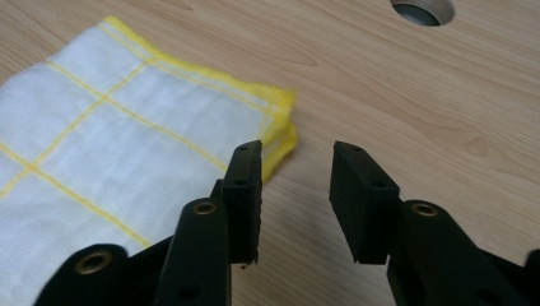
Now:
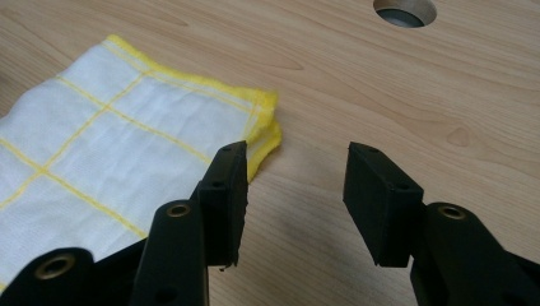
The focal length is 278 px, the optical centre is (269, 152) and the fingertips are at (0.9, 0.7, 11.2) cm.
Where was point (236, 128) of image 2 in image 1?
[249, 128]
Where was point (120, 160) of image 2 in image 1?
[121, 159]
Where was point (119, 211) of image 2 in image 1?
[120, 216]
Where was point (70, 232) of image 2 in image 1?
[66, 240]
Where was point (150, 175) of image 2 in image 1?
[155, 177]
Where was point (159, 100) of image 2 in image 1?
[164, 92]
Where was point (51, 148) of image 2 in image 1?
[42, 143]
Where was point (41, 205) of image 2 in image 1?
[31, 208]
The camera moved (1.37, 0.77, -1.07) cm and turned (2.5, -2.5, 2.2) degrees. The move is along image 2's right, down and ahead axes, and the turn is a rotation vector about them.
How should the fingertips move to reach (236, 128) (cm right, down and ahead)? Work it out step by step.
Match in image 1: (249, 128)
Lens distortion: small
Without the rotation = (249, 128) rotated by (-2.5, 2.5, -2.2) degrees = (261, 141)
Disparity in x = 261 − 236 = 25 px
Pixels from centre = 261 − 269 = -8 px
Depth = (focal length × move right − pixels from centre × move ahead) ÷ disparity = (278 × 1.37 − (-8) × (-1.07)) ÷ 25 = (380.86 − 8.56) ÷ 25 = 372.3 ÷ 25 = 14.9 cm
Right of the camera = (x − centre x) × depth ÷ focal length = (236 − 269) × 14.9 ÷ 278 = -1.8 cm
Down from the camera = (y − centre y) × depth ÷ focal length = (128 − 152) × 14.9 ÷ 278 = -1.3 cm
From the fingertips = (right, down, depth) − fingertips = (-1.8, -1.3, 14.9) − (0.9, 0.7, 11.2) = (-2.7, -2.0, 3.7) cm
Would closing now pinch that exact spot? no
